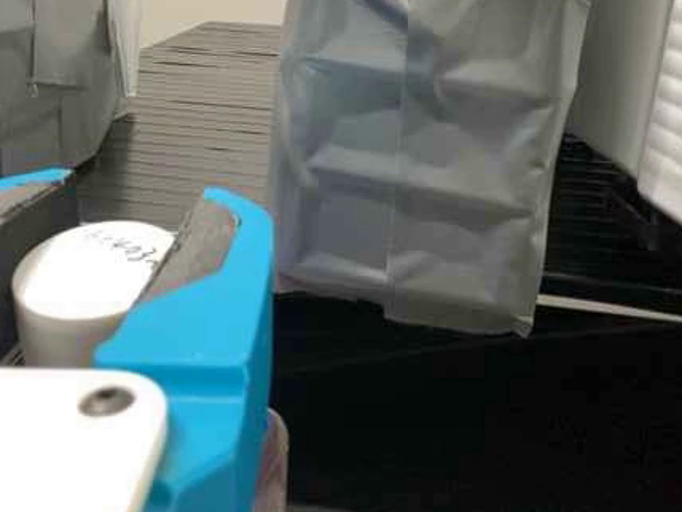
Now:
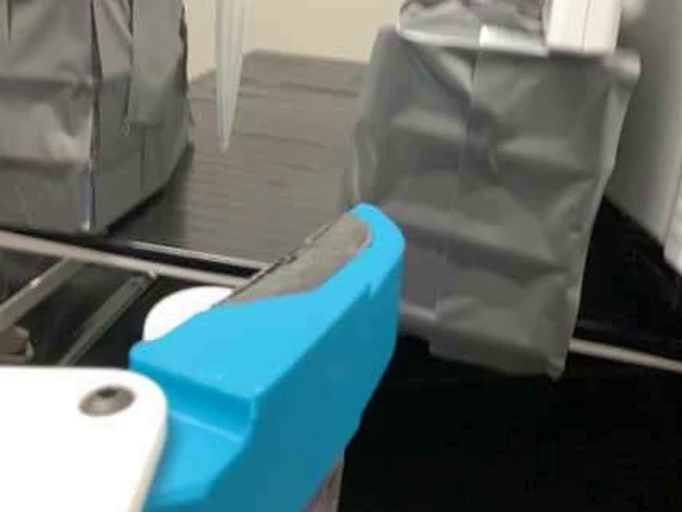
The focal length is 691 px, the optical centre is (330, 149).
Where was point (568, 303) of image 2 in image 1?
[533, 251]
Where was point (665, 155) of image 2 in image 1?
[634, 77]
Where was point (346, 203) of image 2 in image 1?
[277, 153]
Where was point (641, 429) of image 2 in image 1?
[623, 388]
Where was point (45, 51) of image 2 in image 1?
out of view
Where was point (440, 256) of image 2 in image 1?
[387, 206]
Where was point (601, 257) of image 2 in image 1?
[571, 203]
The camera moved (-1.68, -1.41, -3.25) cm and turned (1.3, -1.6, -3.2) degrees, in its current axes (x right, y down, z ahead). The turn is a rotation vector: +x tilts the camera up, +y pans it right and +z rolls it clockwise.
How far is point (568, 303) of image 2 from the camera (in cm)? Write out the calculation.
In image 1: (533, 251)
Lens distortion: small
Corrected for the turn = (533, 251) rotated by (-1.3, 1.6, 3.2) degrees = (548, 280)
Disparity in y = 280 - 303 = -23 px
Pixels from centre = 280 - 149 = 131 px
Depth = (focal length * move down - pixels from centre * move ahead) / disparity = (691 * (-1.41) - 131 * (-3.25)) / (-23) = (-974.31 - (-425.75)) / (-23) = -548.56 / (-23) = 23.9 cm
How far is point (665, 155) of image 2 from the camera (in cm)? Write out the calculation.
In image 1: (634, 77)
Lens distortion: small
Corrected for the turn = (634, 77) rotated by (-1.3, 1.6, 3.2) degrees = (660, 110)
Disparity in y = 110 - 155 = -45 px
Pixels from centre = 110 - 149 = -39 px
Depth = (focal length * move down - pixels from centre * move ahead) / disparity = (691 * (-1.41) - (-39) * (-3.25)) / (-45) = (-974.31 - 126.75) / (-45) = -1101.06 / (-45) = 24.5 cm
